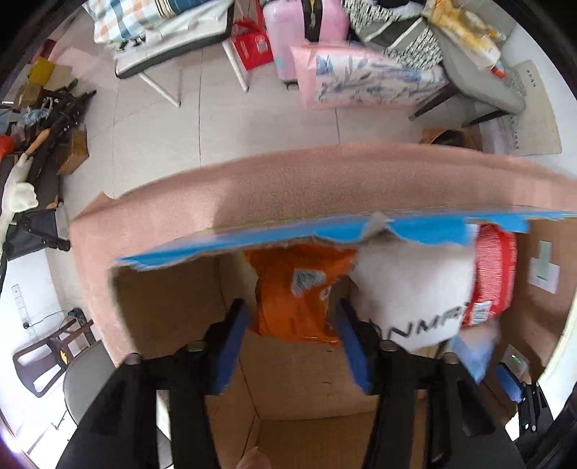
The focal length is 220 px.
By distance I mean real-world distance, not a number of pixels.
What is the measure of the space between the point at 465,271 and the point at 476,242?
0.040 meters

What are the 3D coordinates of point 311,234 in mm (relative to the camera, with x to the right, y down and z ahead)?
(6, -3, 62)

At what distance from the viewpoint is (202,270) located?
15.4cm

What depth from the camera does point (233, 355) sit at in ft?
0.281

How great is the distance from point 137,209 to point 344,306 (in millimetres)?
209

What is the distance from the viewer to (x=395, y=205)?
0.169 metres

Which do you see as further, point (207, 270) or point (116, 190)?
point (116, 190)

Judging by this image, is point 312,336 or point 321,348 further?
point 321,348

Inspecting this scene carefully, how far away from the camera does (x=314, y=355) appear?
0.194 metres

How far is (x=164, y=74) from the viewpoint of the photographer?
0.771m

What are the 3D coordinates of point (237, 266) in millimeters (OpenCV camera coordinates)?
(-43, 18, 178)

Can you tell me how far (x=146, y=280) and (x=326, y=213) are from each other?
0.445 feet

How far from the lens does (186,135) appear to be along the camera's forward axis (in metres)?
0.844

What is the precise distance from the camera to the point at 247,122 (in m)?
0.820

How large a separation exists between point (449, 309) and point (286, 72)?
0.850 m

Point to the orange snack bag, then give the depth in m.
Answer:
(296,289), 0.124 m

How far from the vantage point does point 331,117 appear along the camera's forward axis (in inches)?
31.33
